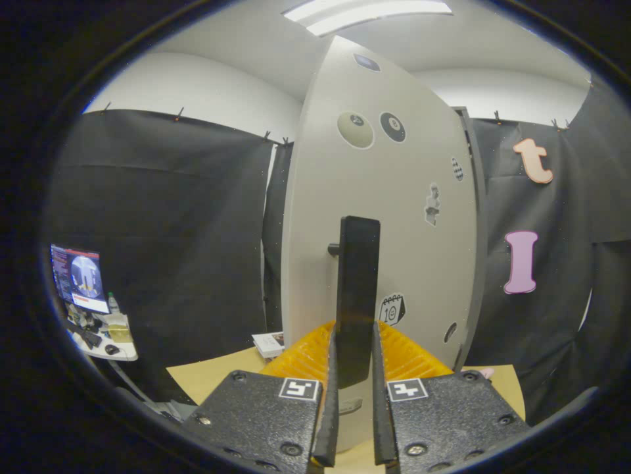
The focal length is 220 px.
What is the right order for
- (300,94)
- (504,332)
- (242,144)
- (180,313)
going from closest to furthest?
(504,332) < (180,313) < (242,144) < (300,94)

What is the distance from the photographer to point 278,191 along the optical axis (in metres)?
1.364

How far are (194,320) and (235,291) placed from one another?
346mm

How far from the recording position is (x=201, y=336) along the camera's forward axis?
103.4 centimetres

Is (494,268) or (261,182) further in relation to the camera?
(261,182)

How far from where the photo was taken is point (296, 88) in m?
2.015

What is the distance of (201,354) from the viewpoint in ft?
3.280

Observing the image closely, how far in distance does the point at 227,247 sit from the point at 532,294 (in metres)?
1.629

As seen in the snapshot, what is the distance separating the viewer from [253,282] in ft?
4.257

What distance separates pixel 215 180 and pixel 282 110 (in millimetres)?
1495

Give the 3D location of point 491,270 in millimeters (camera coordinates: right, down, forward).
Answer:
(768, 164, 706)

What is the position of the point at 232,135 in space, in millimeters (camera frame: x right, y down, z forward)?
(-588, -771, 1222)

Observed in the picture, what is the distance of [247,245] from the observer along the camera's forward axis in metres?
1.301

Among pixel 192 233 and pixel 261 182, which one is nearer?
pixel 192 233

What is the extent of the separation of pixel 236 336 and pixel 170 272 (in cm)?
60.0

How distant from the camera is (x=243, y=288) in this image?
1.253 meters

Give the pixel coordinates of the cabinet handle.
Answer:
[357,289]

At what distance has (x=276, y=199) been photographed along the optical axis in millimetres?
1358
